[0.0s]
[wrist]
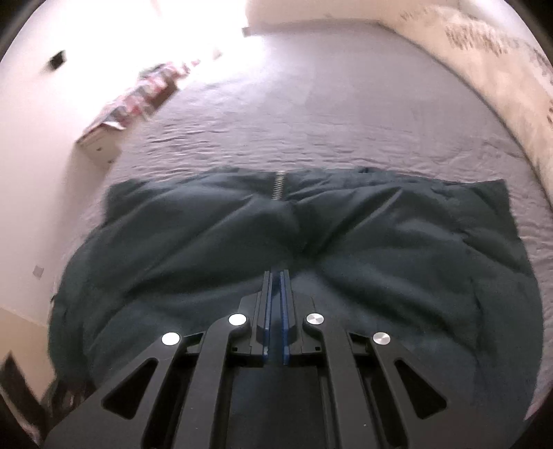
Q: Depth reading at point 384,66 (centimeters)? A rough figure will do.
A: 42 cm
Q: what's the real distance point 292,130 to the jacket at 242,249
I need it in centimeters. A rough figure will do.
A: 23 cm
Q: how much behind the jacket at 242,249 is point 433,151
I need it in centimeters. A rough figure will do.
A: 7 cm
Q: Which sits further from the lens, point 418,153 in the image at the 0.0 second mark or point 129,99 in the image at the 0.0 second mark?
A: Point 129,99 in the image at the 0.0 second mark
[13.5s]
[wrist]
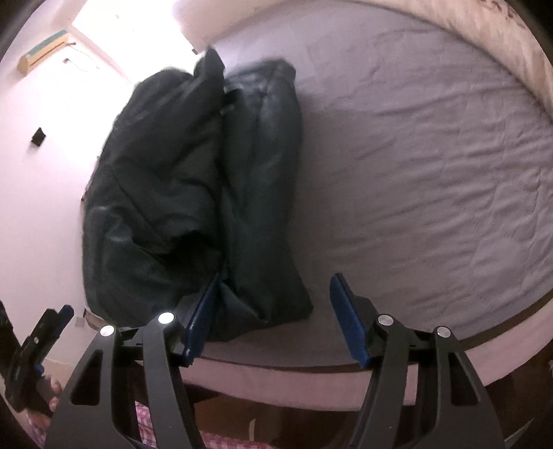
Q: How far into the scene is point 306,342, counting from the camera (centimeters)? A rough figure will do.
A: 12 cm
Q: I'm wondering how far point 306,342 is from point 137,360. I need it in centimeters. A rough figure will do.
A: 10 cm
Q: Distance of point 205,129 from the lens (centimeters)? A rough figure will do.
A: 13 cm
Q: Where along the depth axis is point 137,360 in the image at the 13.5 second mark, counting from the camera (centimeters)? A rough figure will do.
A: 6 cm
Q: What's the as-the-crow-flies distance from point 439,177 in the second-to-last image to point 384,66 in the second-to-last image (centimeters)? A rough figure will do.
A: 45 cm
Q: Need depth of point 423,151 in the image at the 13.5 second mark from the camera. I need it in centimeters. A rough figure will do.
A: 13 cm
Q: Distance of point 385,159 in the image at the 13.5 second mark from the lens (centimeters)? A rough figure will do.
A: 14 cm
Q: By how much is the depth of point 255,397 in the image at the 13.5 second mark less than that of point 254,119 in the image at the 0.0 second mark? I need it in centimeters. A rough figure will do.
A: 22 cm
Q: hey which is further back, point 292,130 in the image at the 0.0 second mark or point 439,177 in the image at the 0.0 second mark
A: Point 292,130 in the image at the 0.0 second mark
